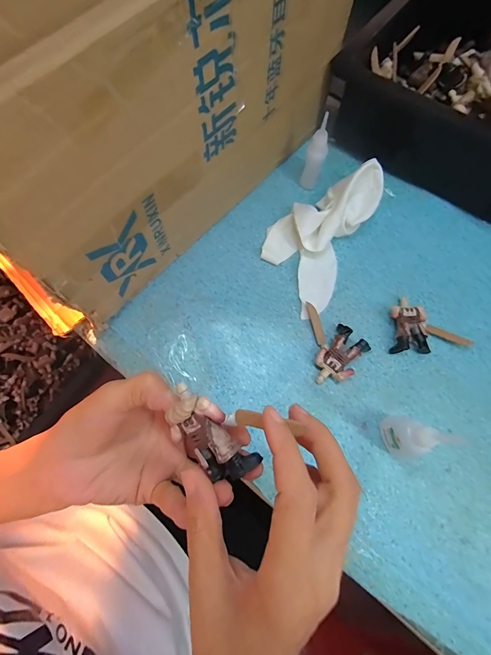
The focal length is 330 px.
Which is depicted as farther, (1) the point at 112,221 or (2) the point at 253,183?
(2) the point at 253,183

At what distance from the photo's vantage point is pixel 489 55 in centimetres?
34.5

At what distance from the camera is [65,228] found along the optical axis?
20.5 centimetres

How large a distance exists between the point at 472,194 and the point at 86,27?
388 millimetres

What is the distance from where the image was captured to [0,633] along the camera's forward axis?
0.211 metres

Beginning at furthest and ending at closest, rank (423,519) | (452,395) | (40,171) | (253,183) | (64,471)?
(253,183) → (452,395) → (423,519) → (64,471) → (40,171)

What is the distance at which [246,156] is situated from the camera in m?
0.328

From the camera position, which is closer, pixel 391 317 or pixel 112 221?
pixel 112 221

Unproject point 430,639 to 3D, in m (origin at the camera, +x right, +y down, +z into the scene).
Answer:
(0.146, 0.246, 0.267)

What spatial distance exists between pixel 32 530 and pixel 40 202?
356 mm

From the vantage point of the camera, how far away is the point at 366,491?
29.8 cm

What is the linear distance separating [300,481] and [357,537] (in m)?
0.199

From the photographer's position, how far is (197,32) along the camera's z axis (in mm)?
189

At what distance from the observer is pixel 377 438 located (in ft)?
1.012

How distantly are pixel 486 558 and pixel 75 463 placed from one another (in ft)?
1.092

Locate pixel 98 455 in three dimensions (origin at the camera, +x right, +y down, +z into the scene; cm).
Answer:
(-9.4, 8.2, 21.0)

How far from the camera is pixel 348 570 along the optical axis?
28.0 centimetres

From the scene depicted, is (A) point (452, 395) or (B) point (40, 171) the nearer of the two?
(B) point (40, 171)

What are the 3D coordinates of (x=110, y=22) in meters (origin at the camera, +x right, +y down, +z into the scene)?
(-0.064, -0.145, 0.152)

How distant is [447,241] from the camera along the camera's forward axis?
36.8 centimetres

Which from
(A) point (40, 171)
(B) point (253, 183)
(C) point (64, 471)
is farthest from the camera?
(B) point (253, 183)

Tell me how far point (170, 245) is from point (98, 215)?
0.114 meters

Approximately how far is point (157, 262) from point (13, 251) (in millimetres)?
159
